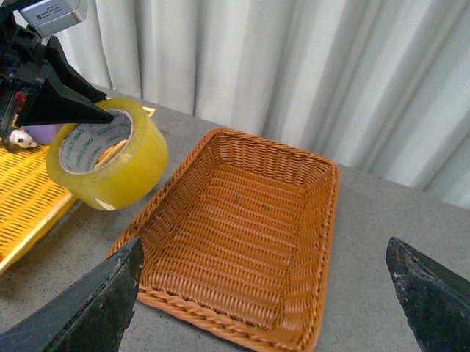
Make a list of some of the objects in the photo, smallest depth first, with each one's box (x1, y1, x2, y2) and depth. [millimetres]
1. brown woven basket: [110, 129, 340, 351]; 425 mm
2. yellow plastic basket: [0, 146, 76, 274]; 443 mm
3. small white toy: [8, 129, 37, 149]; 500 mm

